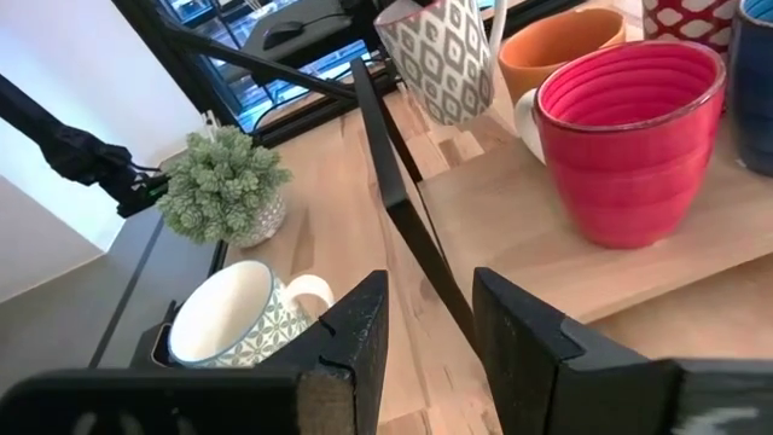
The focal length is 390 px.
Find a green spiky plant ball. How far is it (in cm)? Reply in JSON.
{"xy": [230, 175], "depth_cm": 42.9}
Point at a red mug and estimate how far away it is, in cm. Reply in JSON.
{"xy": [616, 94], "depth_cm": 24.5}
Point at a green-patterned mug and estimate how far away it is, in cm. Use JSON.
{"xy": [239, 318], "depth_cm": 31.0}
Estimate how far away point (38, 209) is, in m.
2.430
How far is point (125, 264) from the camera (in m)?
2.529
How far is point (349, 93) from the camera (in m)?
0.699
